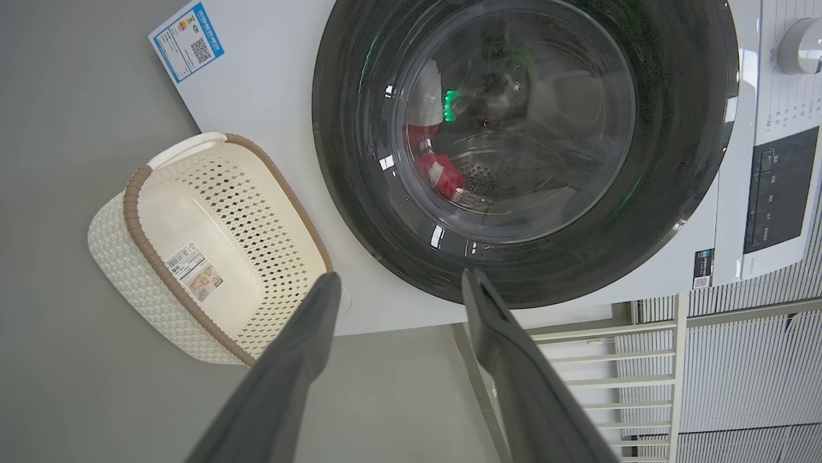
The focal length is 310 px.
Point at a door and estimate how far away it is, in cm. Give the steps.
Pixel: (674, 128)
Opposite edges: (316, 154), (724, 154)
Apparent span = 724 − 316 = 408 px
Physical span ≈ 45.2 cm
Distance from the camera = focal length × physical span ÷ apparent span = 310 × 45.2 ÷ 408 = 34.3 cm
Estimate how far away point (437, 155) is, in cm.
49.7
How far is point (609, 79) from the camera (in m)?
0.339
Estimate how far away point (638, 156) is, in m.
0.347
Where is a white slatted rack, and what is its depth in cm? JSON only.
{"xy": [643, 372], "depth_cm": 157.9}
